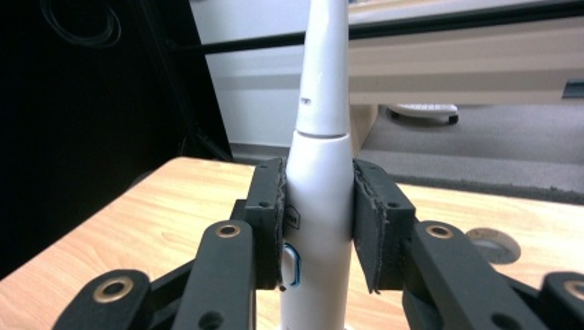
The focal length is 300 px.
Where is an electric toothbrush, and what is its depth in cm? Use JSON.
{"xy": [318, 168], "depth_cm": 8.7}
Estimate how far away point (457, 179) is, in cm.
125.0
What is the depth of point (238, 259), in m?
0.060
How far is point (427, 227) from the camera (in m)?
0.071
